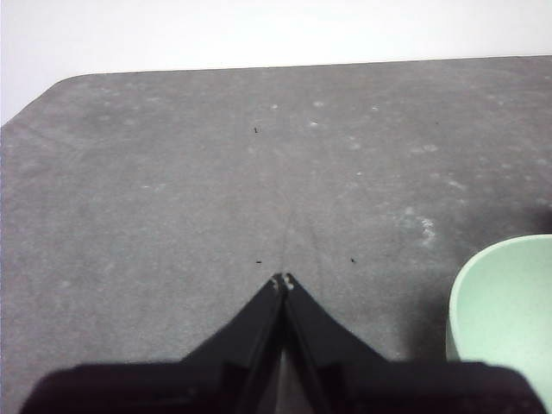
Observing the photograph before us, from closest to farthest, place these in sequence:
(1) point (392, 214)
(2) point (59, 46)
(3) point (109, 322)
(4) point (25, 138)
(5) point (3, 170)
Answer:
(3) point (109, 322) → (1) point (392, 214) → (5) point (3, 170) → (4) point (25, 138) → (2) point (59, 46)

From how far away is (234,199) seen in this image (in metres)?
0.38

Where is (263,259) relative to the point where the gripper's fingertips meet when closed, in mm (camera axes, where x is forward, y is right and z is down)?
(177, -15, 14)

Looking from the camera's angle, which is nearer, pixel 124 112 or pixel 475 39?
pixel 124 112

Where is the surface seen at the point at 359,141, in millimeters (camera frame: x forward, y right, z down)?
(473, 93, -81)

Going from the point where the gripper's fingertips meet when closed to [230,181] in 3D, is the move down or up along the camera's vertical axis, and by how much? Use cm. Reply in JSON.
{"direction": "up", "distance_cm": 5.4}

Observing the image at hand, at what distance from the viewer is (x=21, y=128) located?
0.53 m

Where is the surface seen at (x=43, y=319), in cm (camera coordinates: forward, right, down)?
(26.7, -16.2, 7.6)

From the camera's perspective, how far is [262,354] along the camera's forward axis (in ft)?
0.29

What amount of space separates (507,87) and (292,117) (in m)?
0.35

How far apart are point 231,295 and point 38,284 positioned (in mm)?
146

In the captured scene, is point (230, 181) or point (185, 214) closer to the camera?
point (185, 214)

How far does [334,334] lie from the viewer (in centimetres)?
8.9

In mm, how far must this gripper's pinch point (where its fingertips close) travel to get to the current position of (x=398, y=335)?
150

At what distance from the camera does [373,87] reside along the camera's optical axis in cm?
62.4

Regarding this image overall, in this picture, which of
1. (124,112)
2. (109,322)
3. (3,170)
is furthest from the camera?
(124,112)

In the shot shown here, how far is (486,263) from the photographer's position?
20.7cm

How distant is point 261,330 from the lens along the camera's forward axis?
9.2 cm

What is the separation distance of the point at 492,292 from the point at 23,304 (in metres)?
0.30

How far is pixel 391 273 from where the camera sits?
29.4 centimetres

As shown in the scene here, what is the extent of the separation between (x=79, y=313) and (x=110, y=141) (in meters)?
0.28

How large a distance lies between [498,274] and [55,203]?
0.38 metres

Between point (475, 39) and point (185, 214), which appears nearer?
point (185, 214)

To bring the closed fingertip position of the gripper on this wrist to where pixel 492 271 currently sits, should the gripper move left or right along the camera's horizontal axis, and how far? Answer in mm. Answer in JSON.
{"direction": "right", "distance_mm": 113}

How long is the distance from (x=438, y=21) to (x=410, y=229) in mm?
540

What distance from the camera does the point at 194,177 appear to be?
41.4 centimetres

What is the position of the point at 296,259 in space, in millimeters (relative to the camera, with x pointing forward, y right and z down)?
(309, 11, 41)
